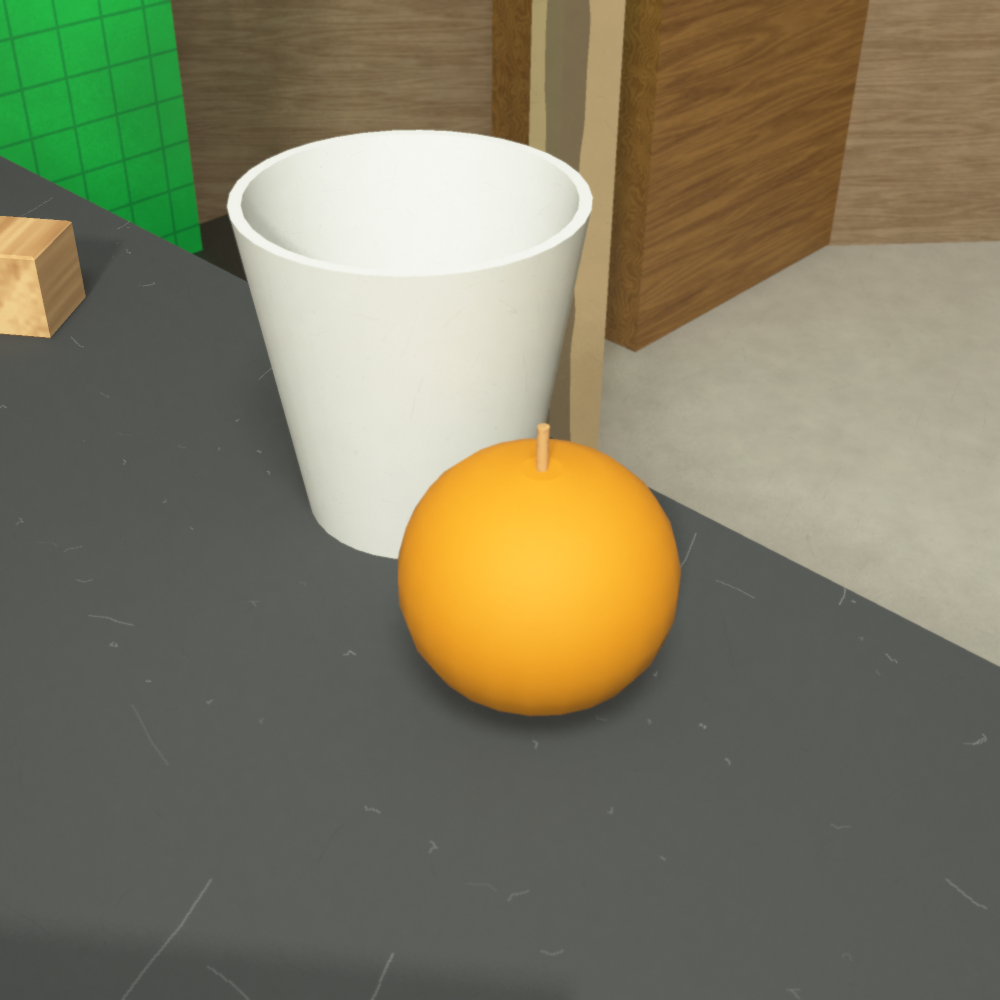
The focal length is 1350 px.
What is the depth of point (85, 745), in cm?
29.0
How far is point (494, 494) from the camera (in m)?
0.273
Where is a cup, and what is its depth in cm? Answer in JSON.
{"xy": [407, 337], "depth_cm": 29.5}
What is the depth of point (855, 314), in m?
2.356
